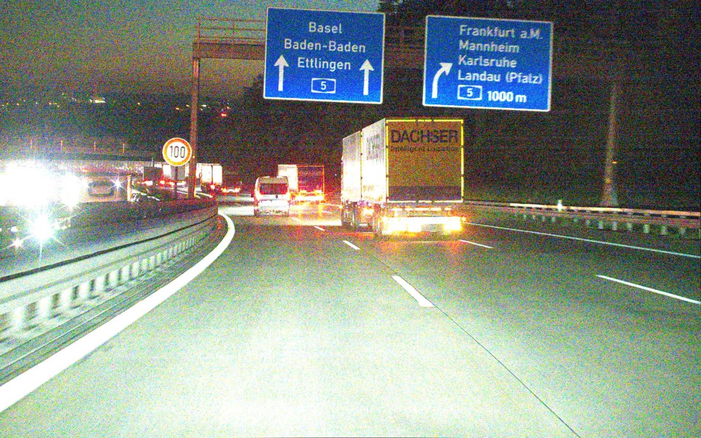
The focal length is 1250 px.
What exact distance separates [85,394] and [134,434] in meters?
1.79

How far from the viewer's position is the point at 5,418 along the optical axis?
8.63 meters

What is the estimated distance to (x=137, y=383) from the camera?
10183 millimetres

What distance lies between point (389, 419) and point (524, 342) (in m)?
4.43

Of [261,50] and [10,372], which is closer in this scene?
[10,372]

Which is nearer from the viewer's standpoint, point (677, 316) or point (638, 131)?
point (677, 316)

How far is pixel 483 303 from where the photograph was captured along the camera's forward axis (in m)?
17.5

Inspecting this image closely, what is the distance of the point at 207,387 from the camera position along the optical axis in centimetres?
992

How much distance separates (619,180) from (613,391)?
48.7 m

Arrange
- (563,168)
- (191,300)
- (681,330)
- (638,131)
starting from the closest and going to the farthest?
1. (681,330)
2. (191,300)
3. (638,131)
4. (563,168)

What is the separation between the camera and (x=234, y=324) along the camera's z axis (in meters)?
14.8

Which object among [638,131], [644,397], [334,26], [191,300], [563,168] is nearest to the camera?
[644,397]

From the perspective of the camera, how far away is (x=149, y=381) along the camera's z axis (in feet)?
33.7

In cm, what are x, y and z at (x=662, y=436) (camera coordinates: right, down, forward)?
(201, 140, 798)

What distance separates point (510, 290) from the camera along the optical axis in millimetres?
19767

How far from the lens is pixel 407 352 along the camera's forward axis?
12.1m

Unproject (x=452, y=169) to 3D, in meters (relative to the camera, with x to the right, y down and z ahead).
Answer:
(3.25, -1.41, 39.13)

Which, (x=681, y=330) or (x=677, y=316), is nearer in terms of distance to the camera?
(x=681, y=330)

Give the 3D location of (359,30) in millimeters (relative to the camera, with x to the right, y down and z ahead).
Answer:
(509, -8031, 54966)

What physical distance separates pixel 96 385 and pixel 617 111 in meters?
61.9

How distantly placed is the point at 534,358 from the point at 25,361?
15.6ft

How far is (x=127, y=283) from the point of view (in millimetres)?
20428

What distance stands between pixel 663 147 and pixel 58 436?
2181 inches
